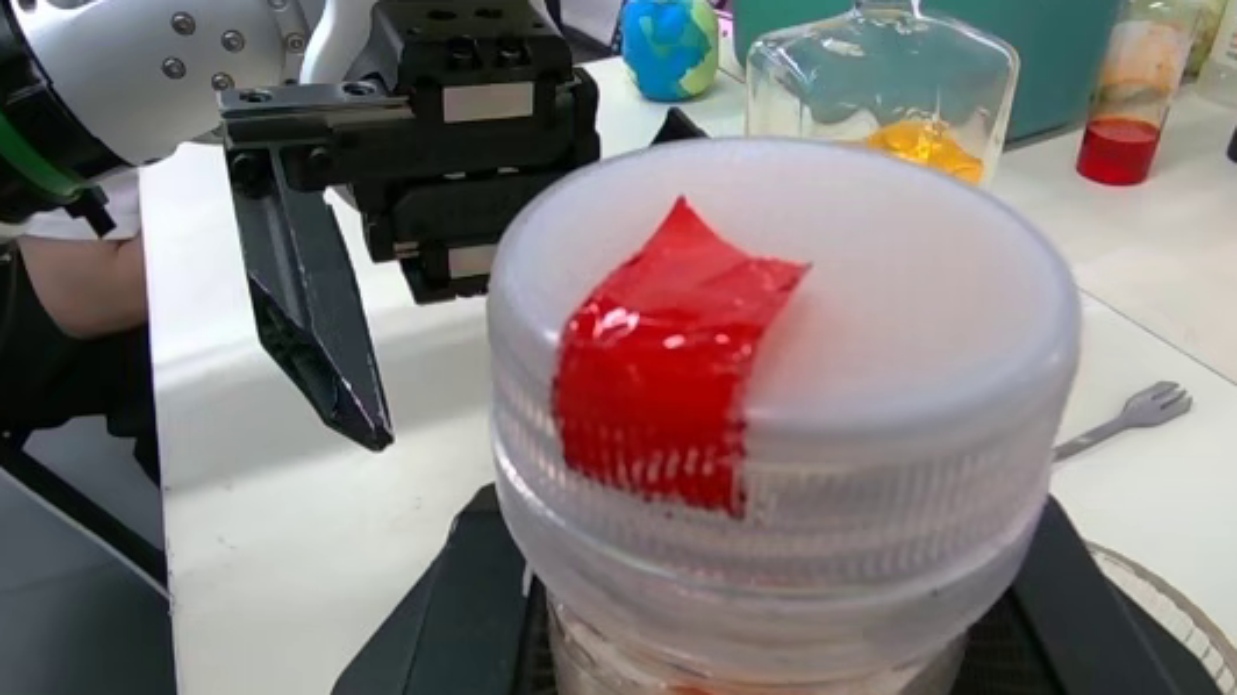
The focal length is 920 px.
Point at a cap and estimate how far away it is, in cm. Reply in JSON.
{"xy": [875, 559], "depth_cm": 5.5}
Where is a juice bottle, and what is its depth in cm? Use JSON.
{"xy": [714, 533], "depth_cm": 5.4}
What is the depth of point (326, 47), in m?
0.193
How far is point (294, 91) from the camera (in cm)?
16.6
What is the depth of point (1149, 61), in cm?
47.6
